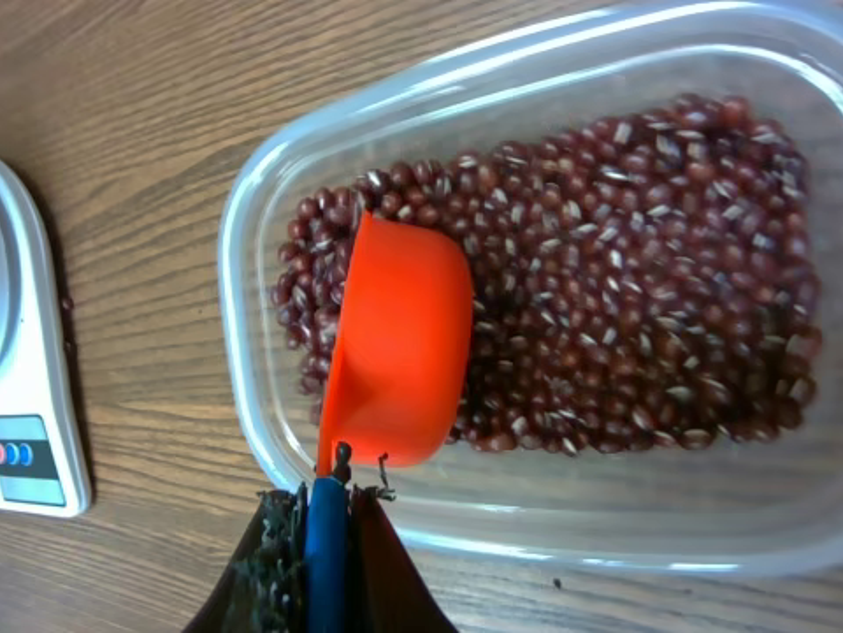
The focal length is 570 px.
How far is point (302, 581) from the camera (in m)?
0.064
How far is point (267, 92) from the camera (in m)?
0.248
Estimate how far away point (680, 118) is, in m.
0.137
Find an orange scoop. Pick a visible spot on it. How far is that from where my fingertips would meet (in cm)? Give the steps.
Where the fingertips would meet: at (338, 523), depth ≈ 9.5 cm
Orange scoop: at (401, 354), depth ≈ 12.2 cm
Forward = object depth - fingertip depth = 12.2 - 9.5 = 2.7 cm
Right of the fingertips ≈ 1.3 cm
Down from the fingertips ≈ -2.6 cm
Distance = √(forward² + right² + down²) = √(2.7² + 1.3² + (-2.6)²) = 4.0 cm
